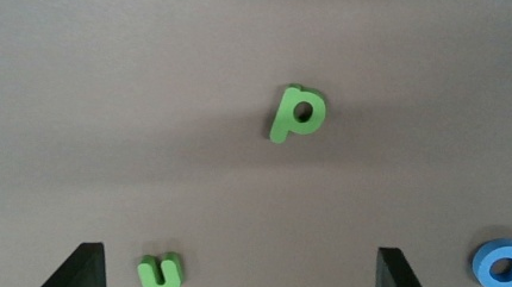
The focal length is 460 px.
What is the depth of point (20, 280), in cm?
28.4
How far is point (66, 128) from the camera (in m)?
0.25
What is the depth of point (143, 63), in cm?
24.3
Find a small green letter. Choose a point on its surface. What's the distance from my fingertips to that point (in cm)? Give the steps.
Where the fingertips would meet: at (241, 268), depth ≈ 16.4 cm
Small green letter: at (160, 274), depth ≈ 28.2 cm
Ahead = object depth − fingertip depth = 28.2 − 16.4 = 11.8 cm
Right of the fingertips ≈ -5.7 cm
Down from the fingertips ≈ 4.8 cm
Total distance = √(ahead² + right² + down²) = √(11.8² + (-5.7)² + 4.8²) = 14.0 cm
